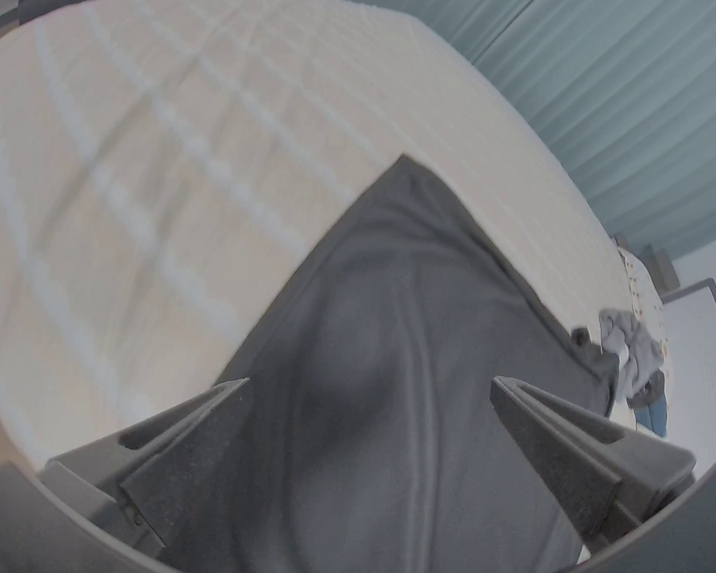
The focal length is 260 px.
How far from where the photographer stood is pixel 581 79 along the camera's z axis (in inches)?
28.46

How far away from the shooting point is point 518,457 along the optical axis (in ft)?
0.722

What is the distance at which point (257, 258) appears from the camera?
173 mm

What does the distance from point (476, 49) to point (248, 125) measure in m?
1.409

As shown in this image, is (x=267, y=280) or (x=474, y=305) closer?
(x=267, y=280)

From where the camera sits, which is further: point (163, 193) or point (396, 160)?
point (396, 160)

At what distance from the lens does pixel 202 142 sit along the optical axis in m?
0.174

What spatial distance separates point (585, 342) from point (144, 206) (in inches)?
23.26

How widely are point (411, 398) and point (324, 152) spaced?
0.758ft

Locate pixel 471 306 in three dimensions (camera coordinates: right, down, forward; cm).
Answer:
(11.4, 2.2, 24.9)

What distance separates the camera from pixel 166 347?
13.1 cm

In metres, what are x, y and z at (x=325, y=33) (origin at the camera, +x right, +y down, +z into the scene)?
(-0.063, -0.437, 0.327)

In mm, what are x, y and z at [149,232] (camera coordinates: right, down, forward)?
(-137, -31, 141)

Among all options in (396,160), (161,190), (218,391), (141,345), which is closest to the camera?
(218,391)

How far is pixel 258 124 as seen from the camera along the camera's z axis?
0.671 ft

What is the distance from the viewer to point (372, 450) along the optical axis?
0.533 ft

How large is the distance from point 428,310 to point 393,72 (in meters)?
0.437

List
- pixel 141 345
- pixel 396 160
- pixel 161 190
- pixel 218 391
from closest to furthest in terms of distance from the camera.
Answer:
pixel 218 391 → pixel 141 345 → pixel 161 190 → pixel 396 160

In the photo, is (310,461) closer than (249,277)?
Yes

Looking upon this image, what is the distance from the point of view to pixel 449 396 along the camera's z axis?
8.04 inches

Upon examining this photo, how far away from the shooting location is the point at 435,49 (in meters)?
0.620

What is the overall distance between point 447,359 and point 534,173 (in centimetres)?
63.0

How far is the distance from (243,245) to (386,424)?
0.159 metres
